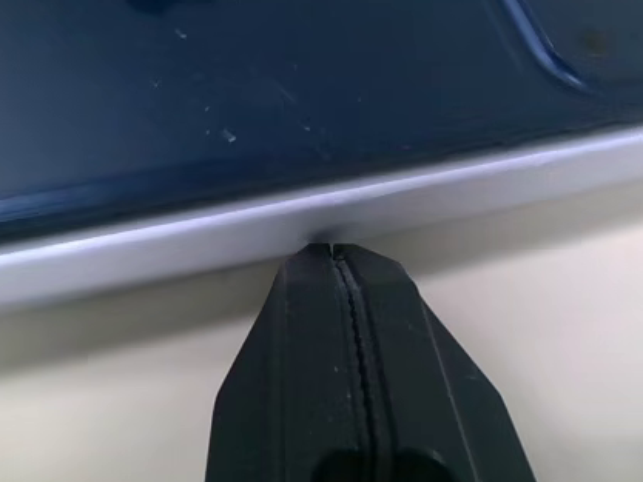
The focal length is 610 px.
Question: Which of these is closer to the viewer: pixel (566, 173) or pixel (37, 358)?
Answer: pixel (37, 358)

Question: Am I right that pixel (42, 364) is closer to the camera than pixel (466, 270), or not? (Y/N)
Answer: Y

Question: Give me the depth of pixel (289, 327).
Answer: 7 centimeters

